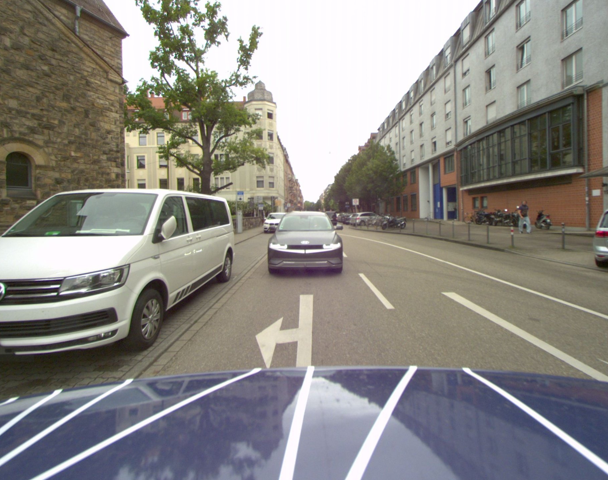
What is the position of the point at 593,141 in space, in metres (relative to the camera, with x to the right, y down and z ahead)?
(14.56, -4.94, 14.41)

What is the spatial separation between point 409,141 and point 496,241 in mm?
31275

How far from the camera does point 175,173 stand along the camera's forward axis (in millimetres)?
45686

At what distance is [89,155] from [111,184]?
1233mm

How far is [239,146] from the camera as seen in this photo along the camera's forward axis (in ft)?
99.8

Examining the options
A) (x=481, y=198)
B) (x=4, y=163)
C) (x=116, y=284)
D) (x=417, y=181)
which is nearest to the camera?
(x=116, y=284)

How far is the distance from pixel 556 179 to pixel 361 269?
15792 mm

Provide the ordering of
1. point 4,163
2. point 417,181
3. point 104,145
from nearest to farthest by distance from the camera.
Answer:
point 4,163, point 104,145, point 417,181

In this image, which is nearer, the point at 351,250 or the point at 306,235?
the point at 306,235

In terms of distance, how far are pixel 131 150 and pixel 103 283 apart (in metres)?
51.9

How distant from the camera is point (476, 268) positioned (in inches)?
347

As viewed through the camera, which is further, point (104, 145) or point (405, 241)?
point (405, 241)

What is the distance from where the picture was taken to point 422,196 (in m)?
38.9

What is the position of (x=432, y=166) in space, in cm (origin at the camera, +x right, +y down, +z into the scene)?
(1537, -882, 3501)

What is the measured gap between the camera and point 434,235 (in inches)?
745

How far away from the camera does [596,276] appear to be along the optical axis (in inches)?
299

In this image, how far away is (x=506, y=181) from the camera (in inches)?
781

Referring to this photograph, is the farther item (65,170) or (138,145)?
(138,145)

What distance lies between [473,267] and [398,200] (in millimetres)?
42032

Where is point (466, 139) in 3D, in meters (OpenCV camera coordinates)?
(13.59, -8.40, 24.29)

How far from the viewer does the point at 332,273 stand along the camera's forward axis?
739cm

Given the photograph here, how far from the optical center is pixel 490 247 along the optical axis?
1284 centimetres

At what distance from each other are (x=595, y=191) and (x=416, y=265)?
12.6 m
